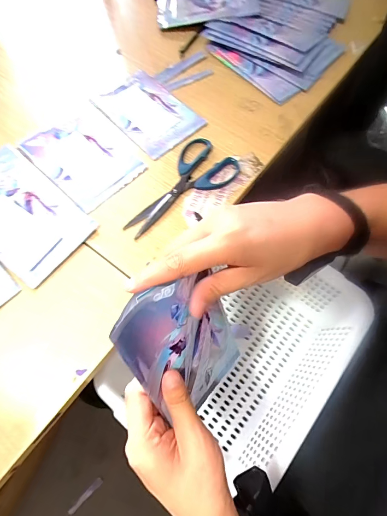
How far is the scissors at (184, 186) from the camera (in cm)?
46.3
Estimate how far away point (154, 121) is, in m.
0.512
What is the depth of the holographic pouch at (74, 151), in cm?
48.2
